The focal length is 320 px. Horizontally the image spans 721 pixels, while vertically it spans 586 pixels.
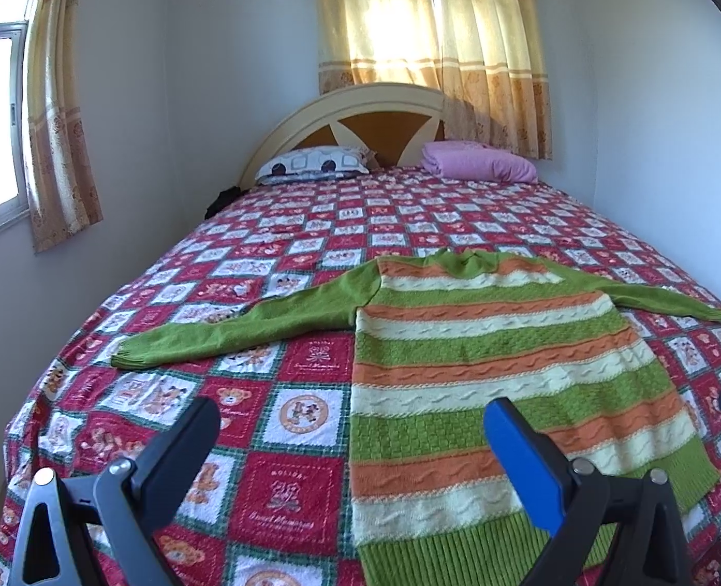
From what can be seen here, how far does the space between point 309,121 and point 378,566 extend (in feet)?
6.656

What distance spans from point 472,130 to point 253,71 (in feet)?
4.771

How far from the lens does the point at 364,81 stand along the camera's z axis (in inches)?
63.52

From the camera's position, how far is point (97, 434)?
24.8cm

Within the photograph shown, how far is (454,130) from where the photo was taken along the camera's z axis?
169.4 centimetres

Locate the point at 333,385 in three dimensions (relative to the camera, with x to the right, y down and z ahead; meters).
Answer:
(-0.029, 0.099, 0.329)

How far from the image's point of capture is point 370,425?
0.268 m

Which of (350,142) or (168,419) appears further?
(350,142)

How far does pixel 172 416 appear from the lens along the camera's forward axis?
288mm

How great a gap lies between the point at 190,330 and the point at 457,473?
383 mm

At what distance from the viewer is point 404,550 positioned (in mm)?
171

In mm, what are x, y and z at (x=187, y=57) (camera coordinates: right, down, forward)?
(-1176, -1668, 1506)

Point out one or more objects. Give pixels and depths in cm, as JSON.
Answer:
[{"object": "pink folded blanket", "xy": [477, 161], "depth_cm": 133.4}, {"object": "white patterned pillow", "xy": [315, 161], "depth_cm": 152.0}, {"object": "wide bed", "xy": [410, 224], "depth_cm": 80.0}]

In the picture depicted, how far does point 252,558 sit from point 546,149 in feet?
7.647

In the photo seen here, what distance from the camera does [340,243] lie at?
685mm

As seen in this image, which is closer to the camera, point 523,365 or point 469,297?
point 523,365

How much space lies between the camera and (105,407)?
0.281m

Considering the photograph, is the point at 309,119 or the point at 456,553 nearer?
the point at 456,553
